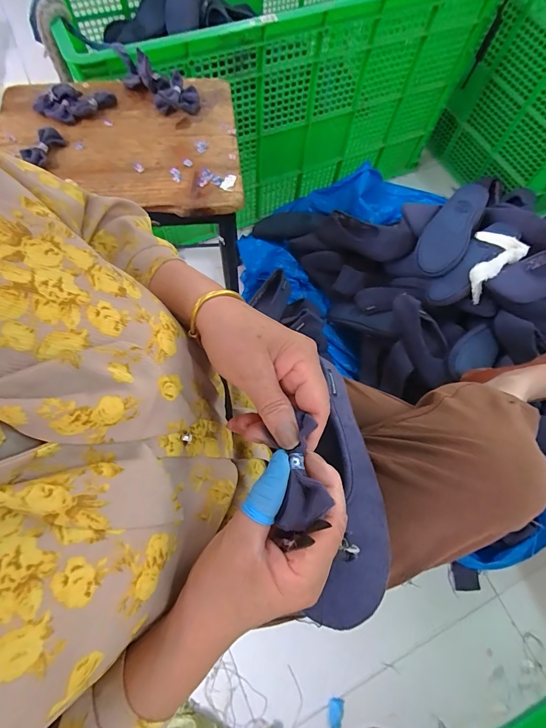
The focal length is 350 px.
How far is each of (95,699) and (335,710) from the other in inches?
29.92

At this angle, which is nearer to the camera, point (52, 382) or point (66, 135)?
point (52, 382)

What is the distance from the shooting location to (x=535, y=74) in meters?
0.965

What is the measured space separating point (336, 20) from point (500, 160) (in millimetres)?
738

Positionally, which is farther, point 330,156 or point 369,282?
point 330,156

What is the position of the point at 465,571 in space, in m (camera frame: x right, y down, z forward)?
(0.460, 0.497, 0.832)

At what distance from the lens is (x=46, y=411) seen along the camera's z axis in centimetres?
17.2

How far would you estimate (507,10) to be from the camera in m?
0.917

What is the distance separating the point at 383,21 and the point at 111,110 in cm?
63.7

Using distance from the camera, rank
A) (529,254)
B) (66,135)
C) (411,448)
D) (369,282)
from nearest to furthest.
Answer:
(411,448) < (66,135) < (529,254) < (369,282)

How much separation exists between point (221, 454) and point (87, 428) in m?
0.124

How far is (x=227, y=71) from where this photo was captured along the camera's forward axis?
72.9cm

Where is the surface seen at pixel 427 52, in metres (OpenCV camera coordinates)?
(0.396, -0.799, 0.892)

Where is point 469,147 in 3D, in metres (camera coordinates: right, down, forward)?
(0.678, -0.747, 1.200)

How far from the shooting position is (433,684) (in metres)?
0.762

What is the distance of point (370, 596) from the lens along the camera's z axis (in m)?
0.282

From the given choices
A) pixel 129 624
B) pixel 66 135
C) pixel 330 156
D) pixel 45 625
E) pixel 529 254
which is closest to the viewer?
pixel 45 625

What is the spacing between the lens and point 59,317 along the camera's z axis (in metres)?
0.196

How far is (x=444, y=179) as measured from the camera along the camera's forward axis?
1.281 meters

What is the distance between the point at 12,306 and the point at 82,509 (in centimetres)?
11.2

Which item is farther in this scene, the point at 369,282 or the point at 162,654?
the point at 369,282

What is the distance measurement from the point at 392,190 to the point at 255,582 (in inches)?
53.25

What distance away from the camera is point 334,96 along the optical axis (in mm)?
893
